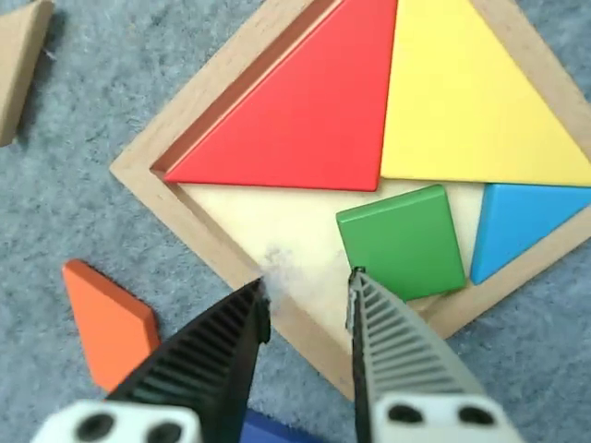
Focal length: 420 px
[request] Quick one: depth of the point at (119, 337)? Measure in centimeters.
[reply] ~15.2cm.
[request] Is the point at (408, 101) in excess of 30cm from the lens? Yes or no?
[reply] No.
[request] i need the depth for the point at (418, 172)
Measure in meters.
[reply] ~0.128m.
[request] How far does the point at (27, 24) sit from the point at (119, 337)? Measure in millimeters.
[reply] ~105mm.
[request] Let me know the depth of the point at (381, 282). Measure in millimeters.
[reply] ~140mm.
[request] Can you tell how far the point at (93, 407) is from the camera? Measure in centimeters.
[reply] ~7.4cm.
